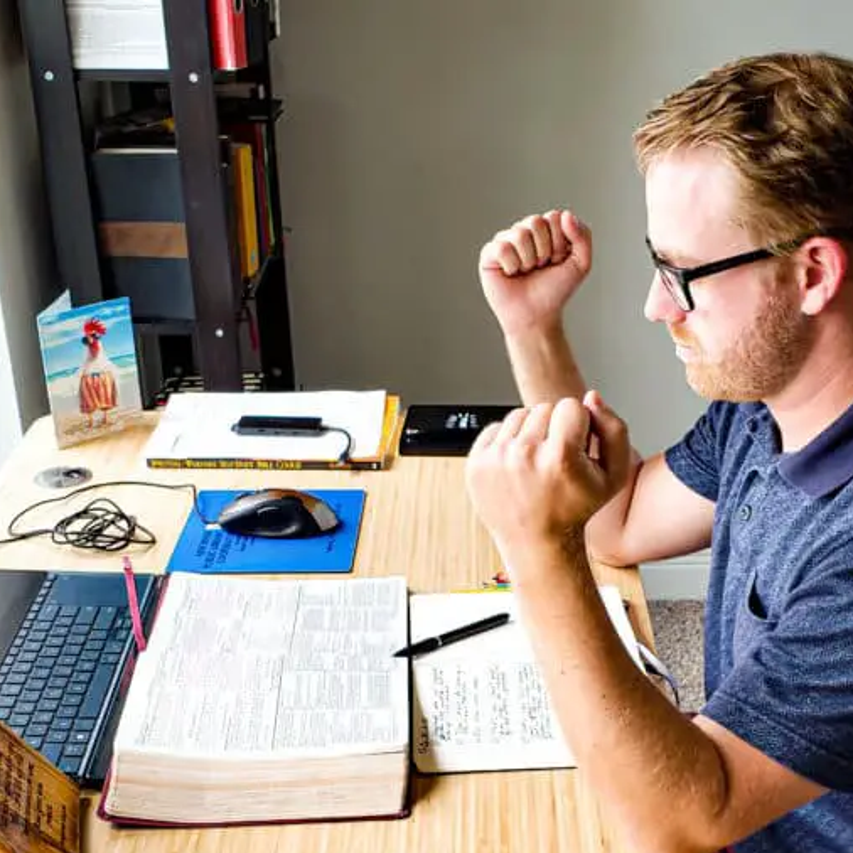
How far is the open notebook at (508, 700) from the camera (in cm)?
121.2
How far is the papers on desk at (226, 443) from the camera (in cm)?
171.5
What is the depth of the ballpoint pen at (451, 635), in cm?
128.4
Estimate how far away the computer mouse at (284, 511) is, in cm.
148.8
